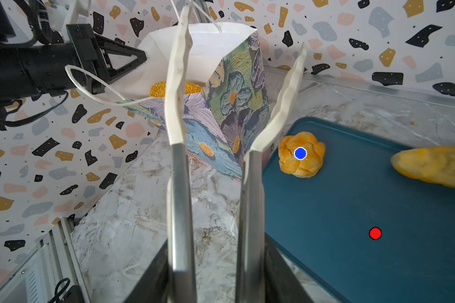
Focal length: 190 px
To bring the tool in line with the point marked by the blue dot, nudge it right.
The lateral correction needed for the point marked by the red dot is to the right.
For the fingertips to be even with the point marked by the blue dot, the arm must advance 24.3 cm.
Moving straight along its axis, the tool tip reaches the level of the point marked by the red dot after 13.1 cm.
